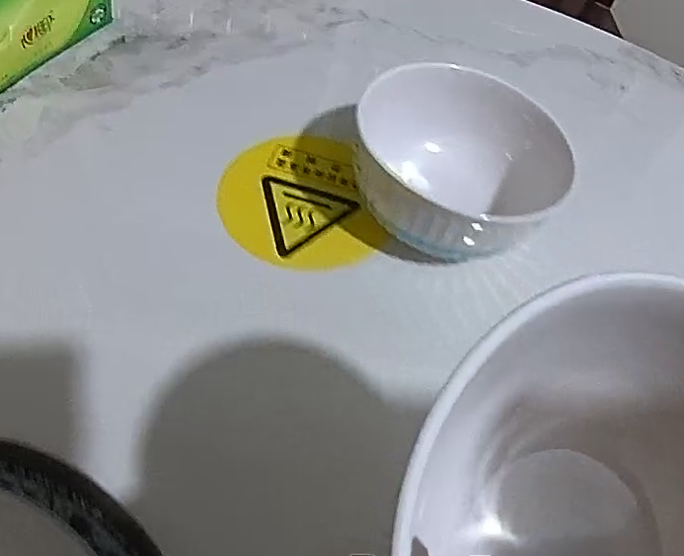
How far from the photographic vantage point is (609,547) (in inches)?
5.48

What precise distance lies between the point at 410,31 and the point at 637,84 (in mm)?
210

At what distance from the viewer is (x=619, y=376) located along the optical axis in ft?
0.440

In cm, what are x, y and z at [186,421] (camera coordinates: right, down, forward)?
(-6.9, 5.9, 25.3)

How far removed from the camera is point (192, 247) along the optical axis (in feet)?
0.996

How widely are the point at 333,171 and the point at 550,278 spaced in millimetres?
137

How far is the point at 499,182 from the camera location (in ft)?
1.142

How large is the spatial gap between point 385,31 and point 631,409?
381mm

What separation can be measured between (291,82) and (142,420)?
23.9 centimetres

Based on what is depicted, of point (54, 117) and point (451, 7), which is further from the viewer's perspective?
point (451, 7)

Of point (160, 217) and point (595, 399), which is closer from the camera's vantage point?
point (595, 399)

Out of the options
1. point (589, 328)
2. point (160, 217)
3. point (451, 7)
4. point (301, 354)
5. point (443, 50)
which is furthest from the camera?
point (451, 7)

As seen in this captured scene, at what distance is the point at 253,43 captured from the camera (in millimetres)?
408

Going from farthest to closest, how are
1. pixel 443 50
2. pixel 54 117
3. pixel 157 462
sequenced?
pixel 443 50 > pixel 54 117 > pixel 157 462

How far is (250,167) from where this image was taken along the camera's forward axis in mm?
340

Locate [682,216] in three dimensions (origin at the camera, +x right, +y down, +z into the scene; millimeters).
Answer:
(242, -55, 392)

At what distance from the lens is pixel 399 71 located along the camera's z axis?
1.017 feet

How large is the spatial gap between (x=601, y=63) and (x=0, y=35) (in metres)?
0.469

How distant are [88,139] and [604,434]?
31.9 cm

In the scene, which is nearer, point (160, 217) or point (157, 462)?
point (157, 462)

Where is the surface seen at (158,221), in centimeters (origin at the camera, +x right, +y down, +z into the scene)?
(-9.6, -3.2, 30.9)

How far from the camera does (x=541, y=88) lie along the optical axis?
44.0 cm

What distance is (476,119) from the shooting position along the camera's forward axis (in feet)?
1.105
